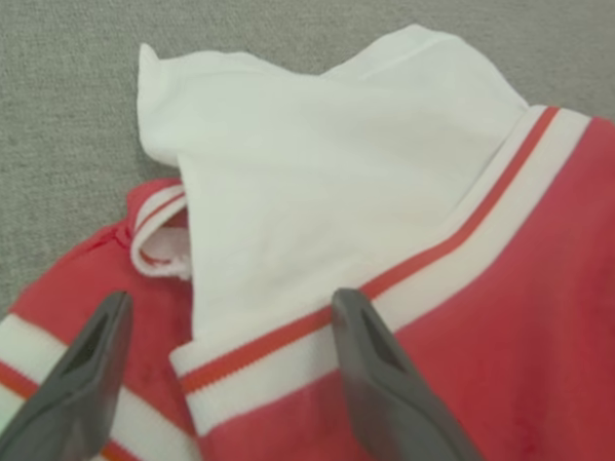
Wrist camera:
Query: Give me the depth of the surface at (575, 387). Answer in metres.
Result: approximately 0.115 metres
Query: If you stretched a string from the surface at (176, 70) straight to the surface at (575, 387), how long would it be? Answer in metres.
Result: approximately 0.142 metres
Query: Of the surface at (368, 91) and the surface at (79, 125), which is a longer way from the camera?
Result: the surface at (368, 91)
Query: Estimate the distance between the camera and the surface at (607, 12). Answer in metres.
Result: approximately 0.328 metres
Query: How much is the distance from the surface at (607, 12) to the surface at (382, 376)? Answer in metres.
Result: approximately 0.328 metres
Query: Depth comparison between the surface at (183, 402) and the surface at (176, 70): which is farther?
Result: the surface at (176, 70)
